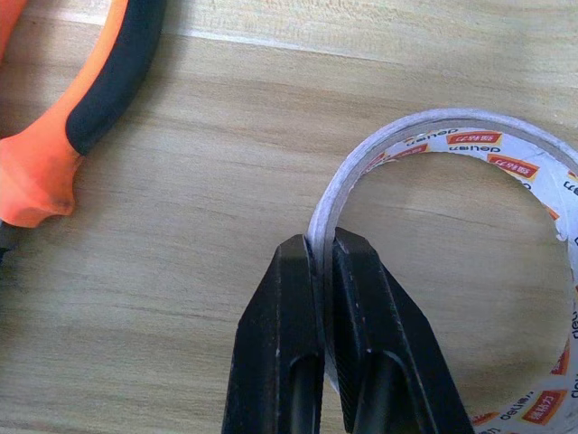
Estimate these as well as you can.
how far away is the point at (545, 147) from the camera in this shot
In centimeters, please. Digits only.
9.5
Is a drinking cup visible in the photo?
No, there is no drinking cup visible in the photo.
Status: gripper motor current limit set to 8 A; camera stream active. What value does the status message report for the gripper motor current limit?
The gripper motor current limit is reported as 8 A.
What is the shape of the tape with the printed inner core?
A circular ring
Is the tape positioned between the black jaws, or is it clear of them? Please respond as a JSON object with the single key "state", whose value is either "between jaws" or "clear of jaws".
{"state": "between jaws"}
